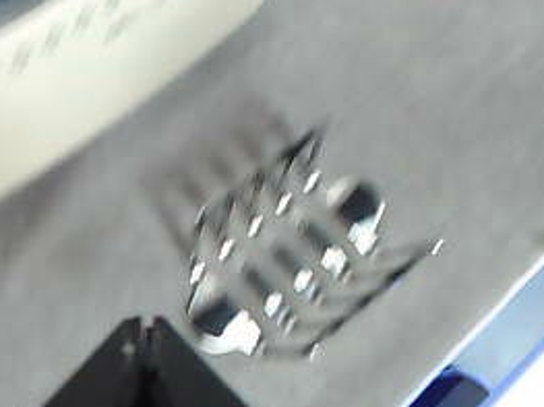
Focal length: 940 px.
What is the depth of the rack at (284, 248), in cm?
44.9
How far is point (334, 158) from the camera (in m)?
0.479
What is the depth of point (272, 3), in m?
0.508
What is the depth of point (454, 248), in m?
0.464
